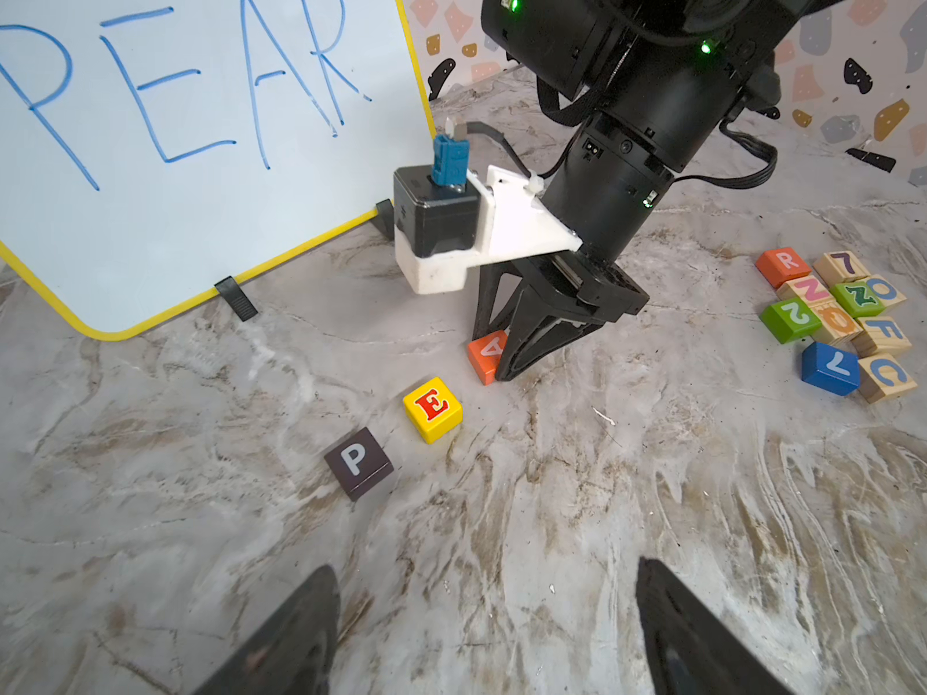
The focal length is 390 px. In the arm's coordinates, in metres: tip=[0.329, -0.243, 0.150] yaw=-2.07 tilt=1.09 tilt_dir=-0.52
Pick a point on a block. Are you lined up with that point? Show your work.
Block: pixel (485, 356)
Going straight down, the gripper lands at: (480, 624)
Offset right in the picture ~ 0.000 m
Offset up in the picture ~ 0.151 m
Picture right, in the arm's axes = (cos(yaw), sin(yaw)) = (cos(-2.07), sin(-2.07)) = (-0.479, -0.878)
Picture up, in the arm's axes = (-sin(yaw), cos(yaw)) = (0.878, -0.479)
Move = offset right * picture right + offset up * picture up = 0.000 * (-0.479, -0.878) + 0.151 * (0.878, -0.479) = (0.133, -0.072) m
Goal = tip + move = (0.329, -0.243) + (0.133, -0.072) = (0.462, -0.315) m
Length of the move = sqrt(0.133**2 + (-0.072)**2) = 0.151 m
Lined up (within 0.02 m)? 0.151 >= 0.02, so no
